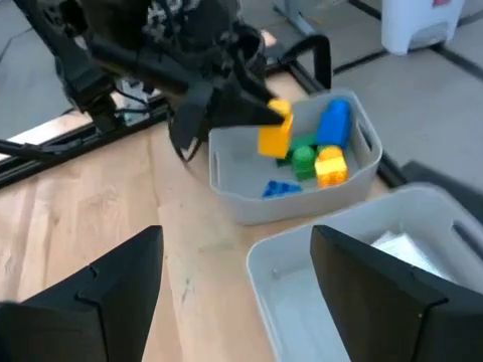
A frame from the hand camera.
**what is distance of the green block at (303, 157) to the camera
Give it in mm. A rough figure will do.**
426mm

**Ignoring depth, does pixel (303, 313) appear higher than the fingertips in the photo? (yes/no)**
no

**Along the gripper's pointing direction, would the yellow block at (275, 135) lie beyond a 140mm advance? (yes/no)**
yes

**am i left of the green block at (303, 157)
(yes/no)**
yes

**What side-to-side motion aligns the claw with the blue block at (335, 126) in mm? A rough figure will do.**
154mm right

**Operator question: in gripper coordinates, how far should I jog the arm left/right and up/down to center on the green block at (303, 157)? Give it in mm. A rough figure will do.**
117mm right, 62mm down

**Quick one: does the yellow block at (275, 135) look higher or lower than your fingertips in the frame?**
higher

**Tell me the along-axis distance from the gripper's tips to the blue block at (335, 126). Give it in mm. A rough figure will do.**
316mm

